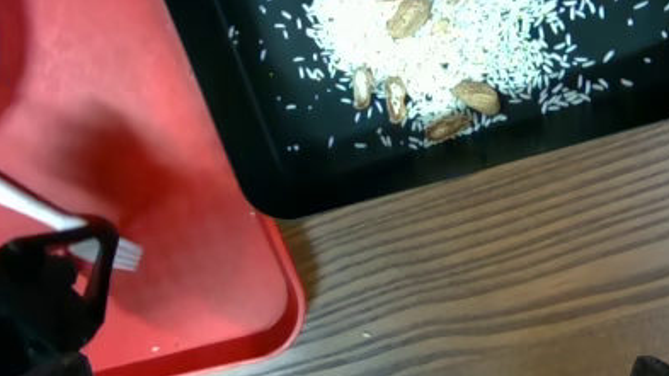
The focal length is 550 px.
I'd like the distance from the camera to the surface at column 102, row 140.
0.353 m.
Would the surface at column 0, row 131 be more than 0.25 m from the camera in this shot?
Yes.
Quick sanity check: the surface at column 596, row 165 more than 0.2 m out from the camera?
Yes.
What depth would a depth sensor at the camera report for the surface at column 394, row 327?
0.360 m.
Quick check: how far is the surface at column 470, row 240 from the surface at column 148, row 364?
0.248 m.
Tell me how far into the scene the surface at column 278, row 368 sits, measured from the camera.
0.389 m.
